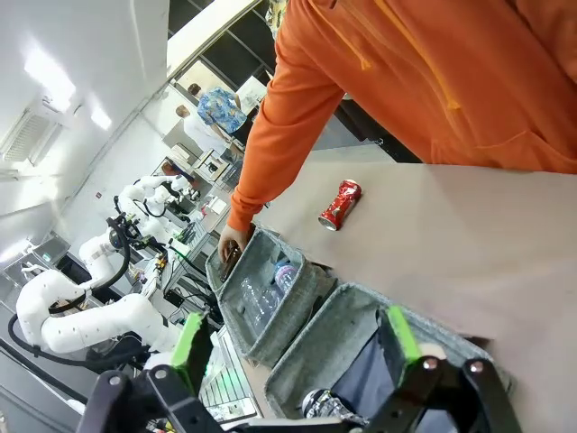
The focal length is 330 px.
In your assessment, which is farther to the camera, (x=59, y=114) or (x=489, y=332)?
(x=59, y=114)

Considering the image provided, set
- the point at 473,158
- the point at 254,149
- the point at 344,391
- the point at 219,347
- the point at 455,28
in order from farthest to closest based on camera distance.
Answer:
the point at 219,347 → the point at 254,149 → the point at 473,158 → the point at 344,391 → the point at 455,28

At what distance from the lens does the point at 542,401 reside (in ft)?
0.729

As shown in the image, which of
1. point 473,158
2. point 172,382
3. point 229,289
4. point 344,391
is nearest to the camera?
point 172,382

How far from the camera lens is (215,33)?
5042 mm

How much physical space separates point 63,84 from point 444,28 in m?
3.237

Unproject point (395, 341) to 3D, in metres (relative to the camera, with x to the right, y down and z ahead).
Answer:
(0.041, 0.045, 0.115)

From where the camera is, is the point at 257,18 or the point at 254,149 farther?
the point at 257,18

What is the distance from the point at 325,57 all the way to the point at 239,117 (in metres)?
4.086

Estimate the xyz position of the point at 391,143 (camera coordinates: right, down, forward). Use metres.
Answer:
(0.540, -0.420, 1.628)

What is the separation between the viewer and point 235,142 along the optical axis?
454.3 cm

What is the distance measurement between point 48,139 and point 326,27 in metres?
3.361

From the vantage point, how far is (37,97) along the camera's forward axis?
1.946 m

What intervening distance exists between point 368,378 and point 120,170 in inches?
224.32

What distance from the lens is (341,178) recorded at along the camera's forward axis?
928 mm

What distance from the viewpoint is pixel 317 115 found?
2.031 feet

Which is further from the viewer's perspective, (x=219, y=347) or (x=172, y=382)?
(x=219, y=347)

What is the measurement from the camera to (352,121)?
1.581 m

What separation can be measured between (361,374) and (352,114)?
4.481 feet

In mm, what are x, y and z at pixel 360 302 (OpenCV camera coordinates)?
(107, 120, 477)

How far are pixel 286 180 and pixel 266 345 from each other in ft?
1.167

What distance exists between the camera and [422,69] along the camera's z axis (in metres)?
0.403

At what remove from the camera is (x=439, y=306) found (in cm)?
41.5
